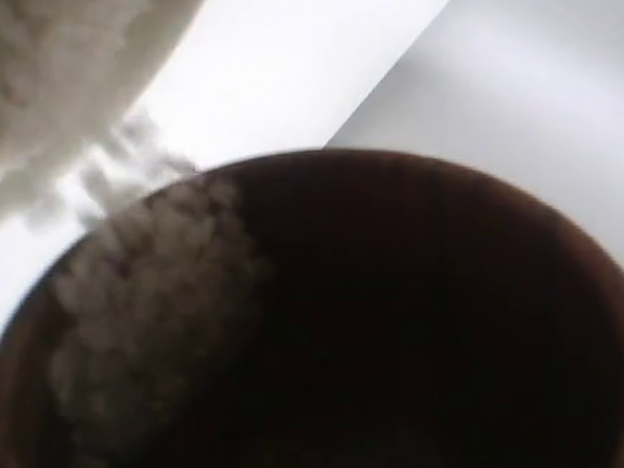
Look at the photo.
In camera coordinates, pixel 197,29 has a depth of 24.7 cm.
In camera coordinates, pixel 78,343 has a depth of 9.1 cm.
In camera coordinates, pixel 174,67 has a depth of 25.3 cm.
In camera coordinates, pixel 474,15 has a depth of 49.9 cm.
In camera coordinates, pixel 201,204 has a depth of 10.2 cm.
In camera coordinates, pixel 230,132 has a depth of 33.9 cm.
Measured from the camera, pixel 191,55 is 25.7 cm away.
